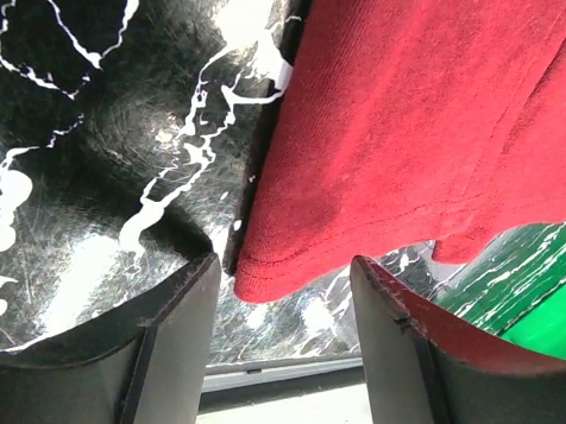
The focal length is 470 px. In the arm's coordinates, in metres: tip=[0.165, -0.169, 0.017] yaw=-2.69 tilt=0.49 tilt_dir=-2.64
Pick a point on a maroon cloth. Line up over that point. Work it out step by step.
Maroon cloth: at (477, 94)
Going straight down, the gripper lands at: (276, 259)
Offset right in the picture ≈ 0.074 m
Offset up in the picture ≈ 0.038 m
Picture right, in the arm's axes = (cos(yaw), sin(yaw)) = (cos(-2.69), sin(-2.69)) = (-0.900, -0.436)
Picture up, in the arm's axes = (-sin(yaw), cos(yaw)) = (0.436, -0.900)
Move = offset right × picture right + offset up × picture up = 0.074 × (-0.900, -0.436) + 0.038 × (0.436, -0.900) = (-0.050, -0.066) m
Goal = tip + move = (0.165, -0.169) + (-0.050, -0.066) = (0.115, -0.235) m
Length of the move = √((-0.050)² + (-0.066)²) = 0.083 m
Lined up before the move (within 0.02 m)? 0.083 ≥ 0.02, so no
